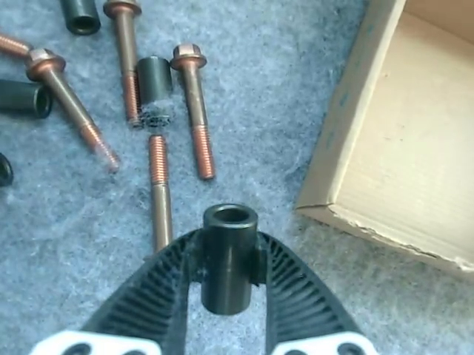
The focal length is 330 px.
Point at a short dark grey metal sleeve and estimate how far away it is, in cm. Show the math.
Position in the image: (81, 15)
Edge pixels: (64, 20), (97, 12)
Size in the image = √((97 - 64)² + (20 - 12)²) = 34 px
True size ≈ 1.8 cm
Distance from the camera = focal length × true size / size in the image = 330 × 1.8 / 34 = 17.5 cm
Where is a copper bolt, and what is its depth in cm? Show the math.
Position in the image: (188, 58)
Edge pixels: (187, 43), (196, 159)
Size in the image = √((196 - 187)² + (159 - 43)²) = 116 px
True size ≈ 6.4 cm
Distance from the camera = focal length × true size / size in the image = 330 × 6.4 / 116 = 18.2 cm
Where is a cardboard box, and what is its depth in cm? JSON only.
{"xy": [390, 177], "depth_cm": 20.3}
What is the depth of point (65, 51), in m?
0.190
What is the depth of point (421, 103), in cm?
21.3
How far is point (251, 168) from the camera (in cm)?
19.4
